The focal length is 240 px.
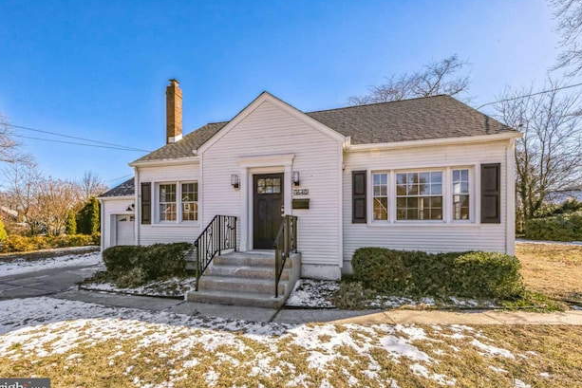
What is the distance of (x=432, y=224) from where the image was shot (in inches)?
238

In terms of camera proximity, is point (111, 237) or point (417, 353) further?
point (111, 237)

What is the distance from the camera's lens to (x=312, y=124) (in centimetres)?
631

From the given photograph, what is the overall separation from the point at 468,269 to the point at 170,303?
6174 millimetres

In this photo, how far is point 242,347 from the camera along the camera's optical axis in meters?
3.18

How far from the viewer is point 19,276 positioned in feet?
24.8

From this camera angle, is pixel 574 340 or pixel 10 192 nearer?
pixel 574 340

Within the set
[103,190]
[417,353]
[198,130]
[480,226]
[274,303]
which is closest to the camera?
[417,353]

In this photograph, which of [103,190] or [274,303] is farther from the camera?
[103,190]

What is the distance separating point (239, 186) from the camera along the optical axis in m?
6.76

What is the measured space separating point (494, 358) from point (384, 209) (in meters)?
3.90

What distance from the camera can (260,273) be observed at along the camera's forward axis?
5.31 meters

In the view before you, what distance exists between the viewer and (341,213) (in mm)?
6125

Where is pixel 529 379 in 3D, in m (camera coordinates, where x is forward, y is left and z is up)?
(2.54, -2.47, -1.93)

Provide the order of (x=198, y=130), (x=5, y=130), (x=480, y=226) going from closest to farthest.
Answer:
(x=480, y=226) < (x=198, y=130) < (x=5, y=130)

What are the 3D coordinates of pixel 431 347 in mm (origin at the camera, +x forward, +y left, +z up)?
(3142, -1808, -1981)

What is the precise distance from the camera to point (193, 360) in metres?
2.87

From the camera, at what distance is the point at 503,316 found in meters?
4.16

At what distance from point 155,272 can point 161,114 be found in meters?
6.26

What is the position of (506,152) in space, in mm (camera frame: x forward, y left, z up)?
(5727, -4992, 966)

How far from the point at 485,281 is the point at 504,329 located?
1520 mm

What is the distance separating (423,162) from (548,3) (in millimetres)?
6279

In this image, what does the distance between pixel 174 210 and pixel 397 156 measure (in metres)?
7.00
